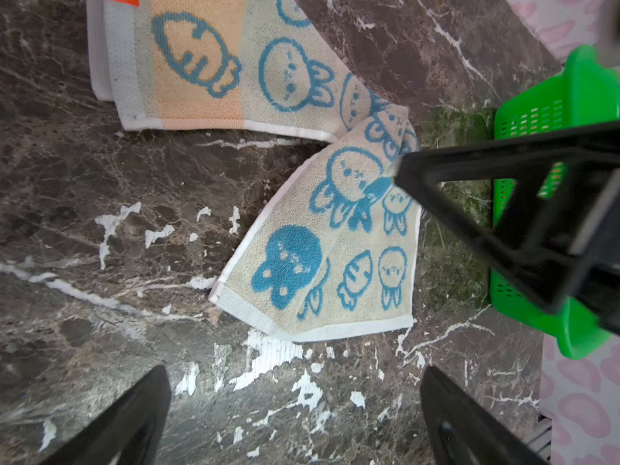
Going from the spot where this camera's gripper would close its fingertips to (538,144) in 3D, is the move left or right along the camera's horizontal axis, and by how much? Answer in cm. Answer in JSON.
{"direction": "right", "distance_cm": 9.3}

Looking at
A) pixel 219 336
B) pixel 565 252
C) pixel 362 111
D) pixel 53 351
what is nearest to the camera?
pixel 565 252

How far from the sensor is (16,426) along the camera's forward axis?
5.46 inches

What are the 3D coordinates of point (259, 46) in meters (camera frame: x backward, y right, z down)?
(-0.203, -0.040, -0.137)

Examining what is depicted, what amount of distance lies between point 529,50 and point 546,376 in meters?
0.630

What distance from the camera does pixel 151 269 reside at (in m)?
0.175

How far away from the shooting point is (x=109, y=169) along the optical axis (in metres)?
0.160

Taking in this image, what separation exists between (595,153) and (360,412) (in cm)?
28.8

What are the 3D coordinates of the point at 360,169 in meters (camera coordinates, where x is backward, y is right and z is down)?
(-0.231, 0.043, -0.051)

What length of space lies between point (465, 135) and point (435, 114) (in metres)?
0.073

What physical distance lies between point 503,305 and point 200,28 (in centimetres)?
49.6

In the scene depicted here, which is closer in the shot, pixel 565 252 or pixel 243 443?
pixel 565 252

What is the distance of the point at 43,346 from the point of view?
144mm

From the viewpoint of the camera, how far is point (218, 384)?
202 millimetres

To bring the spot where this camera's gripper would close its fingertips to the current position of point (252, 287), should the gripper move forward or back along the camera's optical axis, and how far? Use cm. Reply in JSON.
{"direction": "forward", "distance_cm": 11.1}

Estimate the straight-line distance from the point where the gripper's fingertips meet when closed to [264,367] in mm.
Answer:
147

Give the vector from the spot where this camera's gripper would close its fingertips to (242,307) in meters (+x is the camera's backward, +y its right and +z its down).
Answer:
(-0.111, -0.047, 0.005)

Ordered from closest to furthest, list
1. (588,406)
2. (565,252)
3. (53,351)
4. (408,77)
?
1. (565,252)
2. (53,351)
3. (408,77)
4. (588,406)

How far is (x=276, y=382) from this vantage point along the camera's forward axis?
0.756 ft

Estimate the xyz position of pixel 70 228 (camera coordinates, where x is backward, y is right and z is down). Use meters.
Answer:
(-0.150, -0.147, -0.003)

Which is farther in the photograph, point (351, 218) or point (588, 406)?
point (588, 406)

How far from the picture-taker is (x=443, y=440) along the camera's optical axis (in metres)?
0.085

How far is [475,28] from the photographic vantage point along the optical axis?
1.295 feet

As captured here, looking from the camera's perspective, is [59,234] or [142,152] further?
[142,152]

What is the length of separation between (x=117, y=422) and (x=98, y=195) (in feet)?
0.466

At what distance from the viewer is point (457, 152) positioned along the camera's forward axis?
121 millimetres

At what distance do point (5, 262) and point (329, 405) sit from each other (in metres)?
0.273
